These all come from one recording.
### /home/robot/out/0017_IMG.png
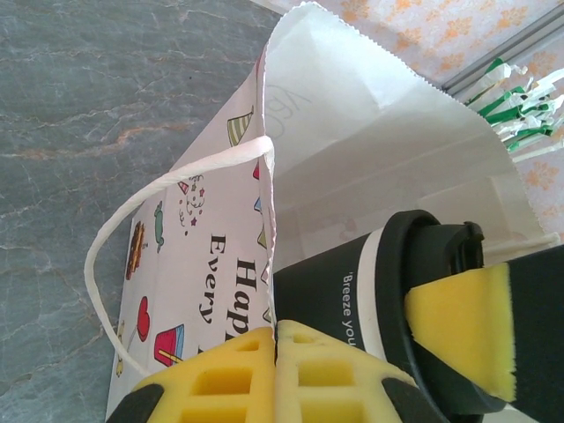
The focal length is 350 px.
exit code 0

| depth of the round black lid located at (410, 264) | 124 mm |
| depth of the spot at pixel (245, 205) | 111 mm |
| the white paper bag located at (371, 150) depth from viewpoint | 207 mm |
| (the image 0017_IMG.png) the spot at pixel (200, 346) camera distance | 128 mm |
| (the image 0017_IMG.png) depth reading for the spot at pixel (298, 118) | 171 mm |
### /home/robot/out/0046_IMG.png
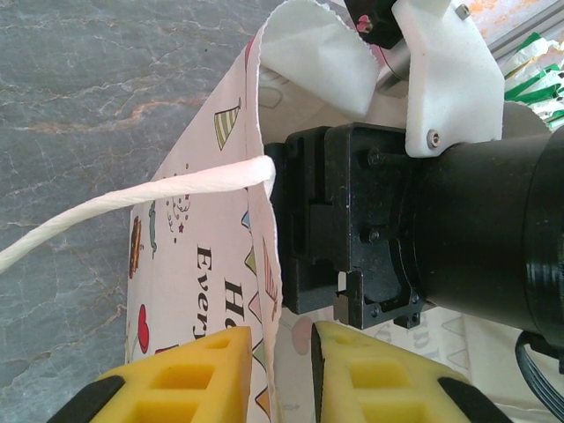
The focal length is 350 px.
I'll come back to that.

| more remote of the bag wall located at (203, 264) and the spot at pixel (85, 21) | The spot at pixel (85, 21) |
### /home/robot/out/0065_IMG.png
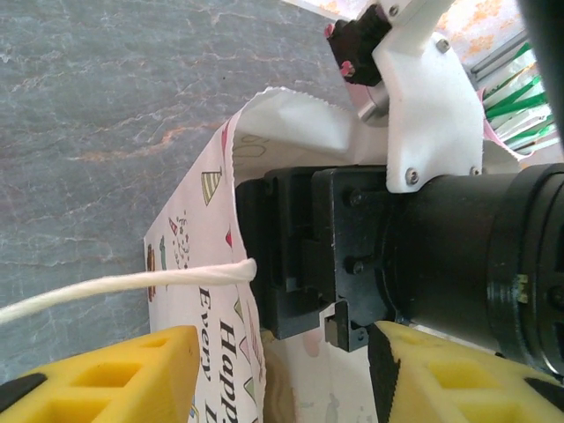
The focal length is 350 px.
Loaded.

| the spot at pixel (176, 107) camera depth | 398 mm |
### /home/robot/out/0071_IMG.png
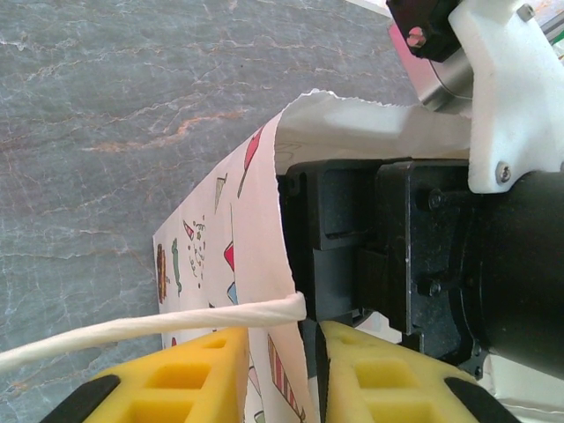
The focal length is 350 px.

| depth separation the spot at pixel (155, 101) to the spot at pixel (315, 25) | 138 mm |
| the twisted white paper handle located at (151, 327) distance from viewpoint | 82 mm |
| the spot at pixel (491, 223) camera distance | 93 mm |
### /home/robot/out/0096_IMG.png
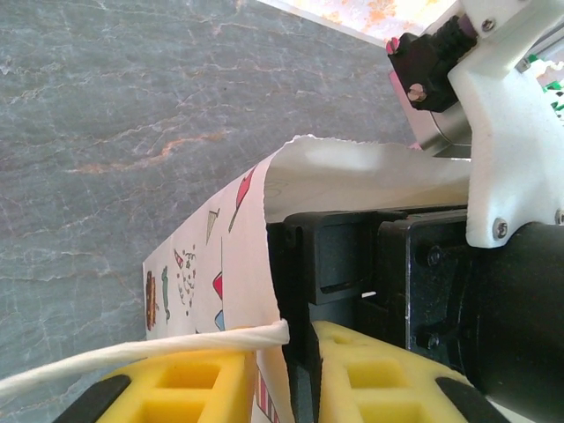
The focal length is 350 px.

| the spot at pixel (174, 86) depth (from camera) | 407 mm |
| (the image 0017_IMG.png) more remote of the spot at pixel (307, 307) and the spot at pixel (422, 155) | The spot at pixel (422, 155) |
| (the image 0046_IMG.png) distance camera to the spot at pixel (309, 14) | 96 mm |
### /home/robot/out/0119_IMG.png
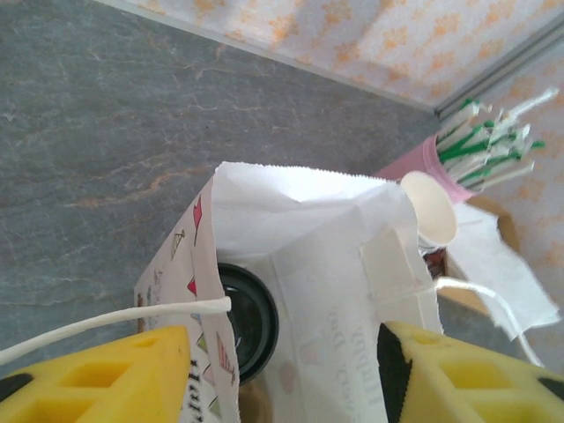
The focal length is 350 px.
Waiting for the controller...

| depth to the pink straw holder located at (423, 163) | 476 mm |
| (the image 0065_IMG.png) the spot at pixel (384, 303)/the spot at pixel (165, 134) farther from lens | The spot at pixel (165, 134) |
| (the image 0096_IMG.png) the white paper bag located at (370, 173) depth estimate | 138 mm |
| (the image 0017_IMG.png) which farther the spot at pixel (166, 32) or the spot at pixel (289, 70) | The spot at pixel (166, 32) |
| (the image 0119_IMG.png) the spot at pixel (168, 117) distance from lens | 466 mm |
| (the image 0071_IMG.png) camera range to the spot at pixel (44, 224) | 293 mm |
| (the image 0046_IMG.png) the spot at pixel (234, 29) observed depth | 427 mm |
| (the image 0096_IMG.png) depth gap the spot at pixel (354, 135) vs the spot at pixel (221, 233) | 387 mm |
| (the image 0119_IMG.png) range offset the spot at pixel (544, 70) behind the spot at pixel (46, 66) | 289 mm |
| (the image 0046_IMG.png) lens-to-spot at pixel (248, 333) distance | 85 mm |
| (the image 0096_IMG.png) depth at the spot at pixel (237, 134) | 426 mm |
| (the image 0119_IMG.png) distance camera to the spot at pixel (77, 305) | 334 mm |
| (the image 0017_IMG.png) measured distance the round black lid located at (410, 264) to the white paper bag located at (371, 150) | 100 mm |
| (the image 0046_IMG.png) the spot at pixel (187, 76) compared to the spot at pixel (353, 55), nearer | The spot at pixel (353, 55) |
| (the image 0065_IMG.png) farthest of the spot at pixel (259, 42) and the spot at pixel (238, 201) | The spot at pixel (259, 42) |
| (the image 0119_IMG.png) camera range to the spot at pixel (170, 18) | 549 mm |
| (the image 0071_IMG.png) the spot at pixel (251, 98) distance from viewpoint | 419 mm |
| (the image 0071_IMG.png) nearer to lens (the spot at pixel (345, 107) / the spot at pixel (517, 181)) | The spot at pixel (517, 181) |
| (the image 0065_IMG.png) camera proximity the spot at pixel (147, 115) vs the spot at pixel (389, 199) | The spot at pixel (389, 199) |
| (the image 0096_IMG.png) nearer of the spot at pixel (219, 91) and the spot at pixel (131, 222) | The spot at pixel (131, 222) |
